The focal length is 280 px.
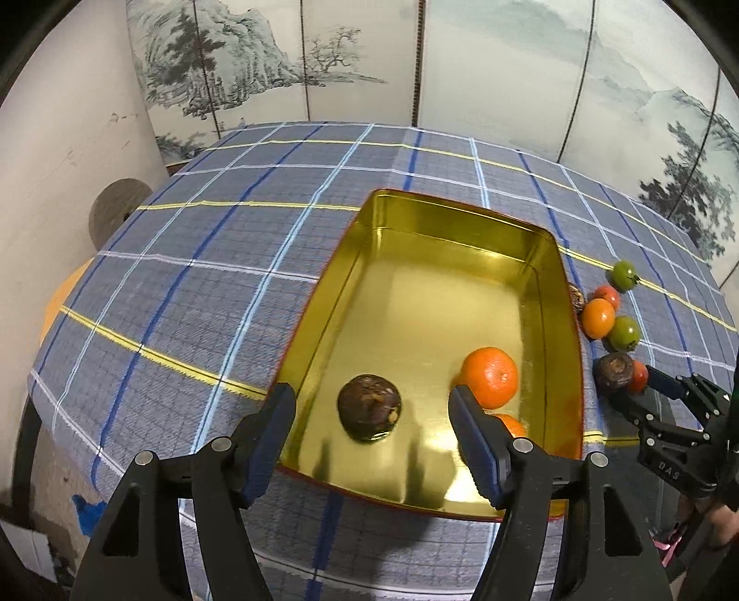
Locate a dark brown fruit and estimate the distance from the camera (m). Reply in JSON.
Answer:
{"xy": [368, 407], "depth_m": 0.154}

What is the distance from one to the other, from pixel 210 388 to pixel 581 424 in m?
0.251

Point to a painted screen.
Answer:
(508, 69)

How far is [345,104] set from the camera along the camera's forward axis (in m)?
0.824

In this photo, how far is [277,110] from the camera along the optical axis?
94.0 cm

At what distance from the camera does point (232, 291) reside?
238 millimetres

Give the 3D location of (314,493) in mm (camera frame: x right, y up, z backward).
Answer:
(-35, -111, -147)

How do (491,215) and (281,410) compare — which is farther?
(491,215)

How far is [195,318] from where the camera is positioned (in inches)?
8.68

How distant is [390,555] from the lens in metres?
0.123

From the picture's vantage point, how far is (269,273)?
25.1 centimetres

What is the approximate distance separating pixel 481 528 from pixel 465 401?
115mm

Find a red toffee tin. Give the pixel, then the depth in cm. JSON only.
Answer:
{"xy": [462, 217], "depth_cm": 24.7}

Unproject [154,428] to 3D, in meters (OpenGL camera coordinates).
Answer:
(-0.168, -0.090, -0.160)

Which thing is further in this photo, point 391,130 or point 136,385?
point 391,130

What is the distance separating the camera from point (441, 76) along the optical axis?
59.8 centimetres

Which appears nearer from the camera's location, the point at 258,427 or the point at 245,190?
the point at 258,427

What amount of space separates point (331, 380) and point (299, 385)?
2.4cm

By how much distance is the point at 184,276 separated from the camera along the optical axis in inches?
9.85

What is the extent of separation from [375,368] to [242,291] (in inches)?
5.50
